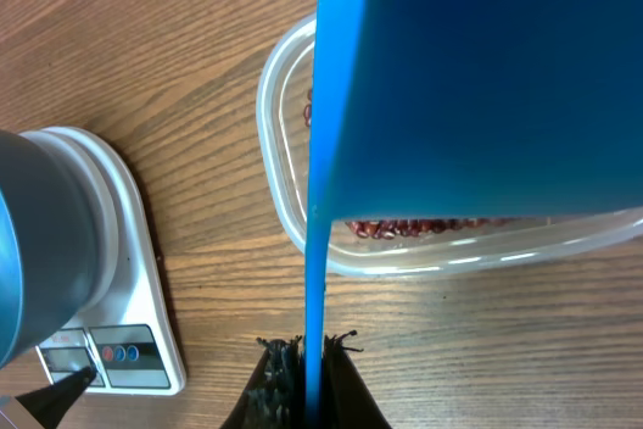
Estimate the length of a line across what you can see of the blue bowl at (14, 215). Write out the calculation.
Real size ≈ 13.3 cm
Endpoints: (14, 135), (14, 356)
Apparent size = 356 − 135 = 221 px
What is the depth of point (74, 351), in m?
0.331
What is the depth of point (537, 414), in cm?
21.9
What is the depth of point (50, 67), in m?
0.326
